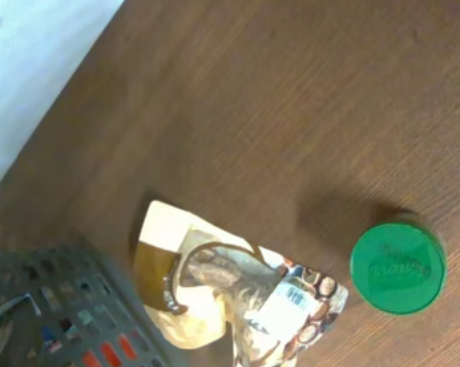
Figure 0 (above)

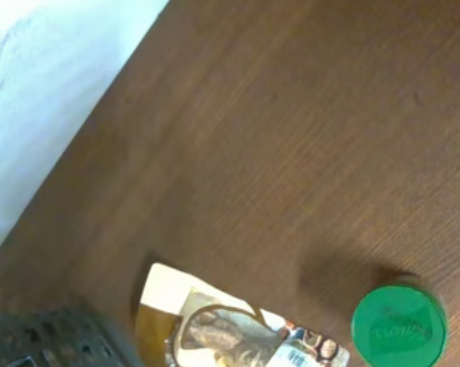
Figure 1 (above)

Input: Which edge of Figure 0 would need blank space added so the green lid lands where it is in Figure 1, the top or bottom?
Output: top
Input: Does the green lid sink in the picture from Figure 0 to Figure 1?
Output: yes
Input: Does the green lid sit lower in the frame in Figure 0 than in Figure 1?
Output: no
